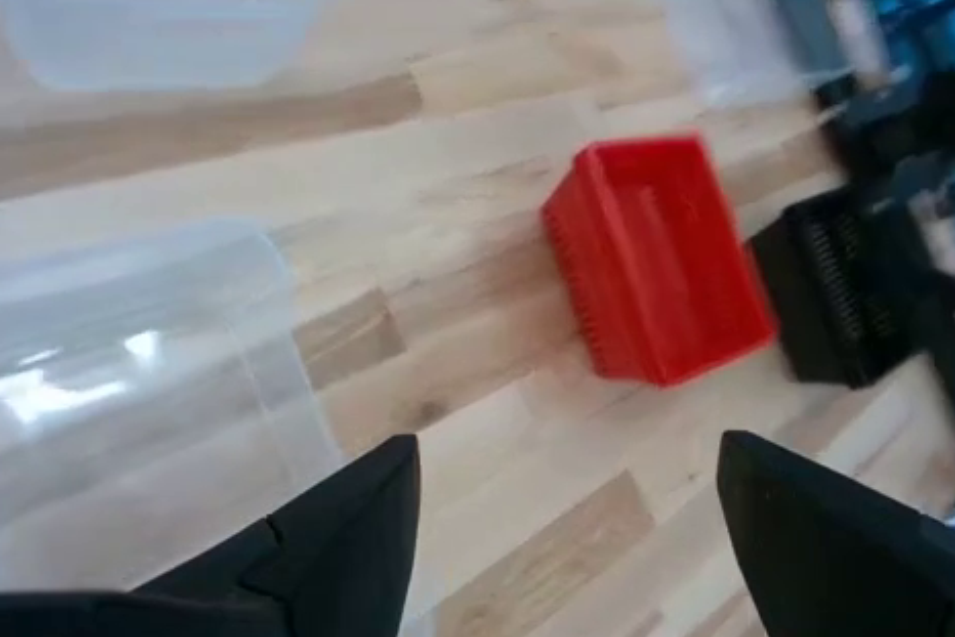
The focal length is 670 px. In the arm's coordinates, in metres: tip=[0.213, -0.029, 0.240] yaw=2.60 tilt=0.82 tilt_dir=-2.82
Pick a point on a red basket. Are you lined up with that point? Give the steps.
Red basket: at (669, 298)
Spot straight below the gripper: (228, 494)
Gap right in the image ≈ 0.294 m
Gap up in the image ≈ 0.146 m
Image right, in the arm's axes = (cos(yaw), sin(yaw)) = (cos(2.60), sin(2.60)) = (-0.857, 0.516)
Image up, in the arm's axes = (-sin(yaw), cos(yaw)) = (-0.516, -0.857)
Move = gap right × image right + gap up × image up = 0.294 × (-0.857, 0.516) + 0.146 × (-0.516, -0.857) = (-0.327, 0.027) m
Goal = tip + move = (0.213, -0.029) + (-0.327, 0.027) = (-0.114, -0.002) m
Distance to move = √((-0.327)² + 0.027²) = 0.328 m
Lined up (within 0.02 m)? 0.328 ≥ 0.02, so no
